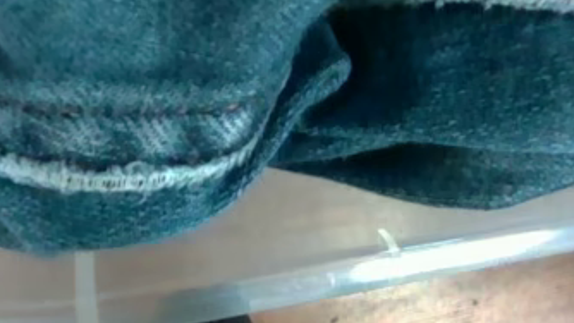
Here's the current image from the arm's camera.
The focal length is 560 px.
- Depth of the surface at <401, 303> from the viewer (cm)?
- 27.5 cm
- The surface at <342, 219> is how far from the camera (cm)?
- 24.7 cm
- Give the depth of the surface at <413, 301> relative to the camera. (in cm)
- 27.7 cm
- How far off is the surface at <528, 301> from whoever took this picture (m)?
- 0.301 m
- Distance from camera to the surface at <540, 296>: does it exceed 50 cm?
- no
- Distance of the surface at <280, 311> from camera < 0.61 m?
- yes
